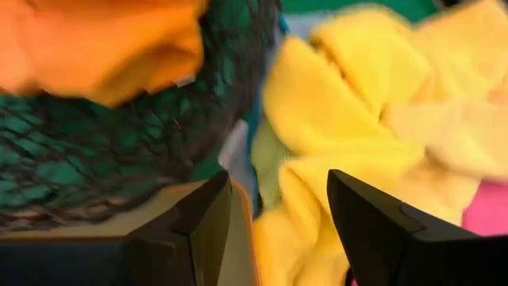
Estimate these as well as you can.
Which vertical edge of the picture, right or left, is furthest from the orange towel at 96,50?
[A] right
[B] left
=> A
If you covered the half of the photo that doesn't show the part of the yellow microfiber towel at 373,67, which half would stay visible, right or left?
[A] left
[B] right
=> B
If the two vertical halves of the frame changed places, would the part of the orange towel at 96,50 be found to the right of the centre line?
[A] yes
[B] no
=> A
